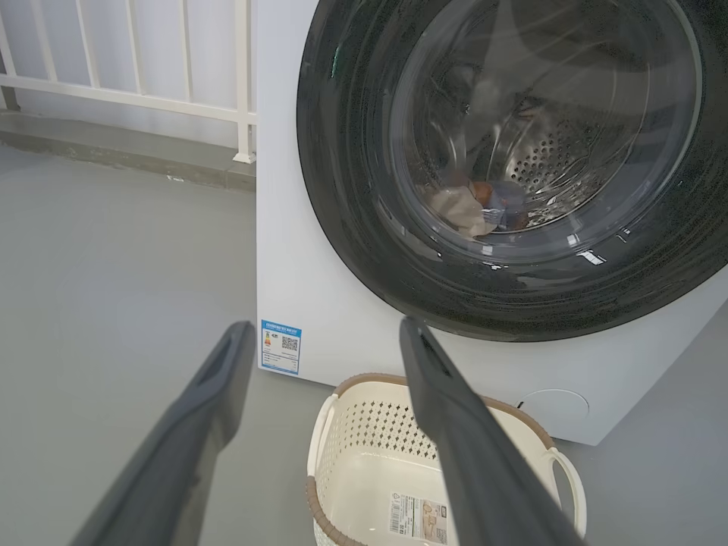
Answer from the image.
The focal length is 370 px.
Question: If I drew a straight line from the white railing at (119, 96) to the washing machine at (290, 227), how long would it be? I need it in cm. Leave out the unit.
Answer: 99.1

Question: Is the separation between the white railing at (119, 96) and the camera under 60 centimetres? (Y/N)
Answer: N

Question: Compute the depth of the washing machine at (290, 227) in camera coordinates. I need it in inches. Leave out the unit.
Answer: 17.6

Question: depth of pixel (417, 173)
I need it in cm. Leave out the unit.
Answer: 43.2

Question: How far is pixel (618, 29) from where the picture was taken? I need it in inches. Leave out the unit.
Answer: 12.8

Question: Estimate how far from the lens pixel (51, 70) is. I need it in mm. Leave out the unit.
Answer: 998

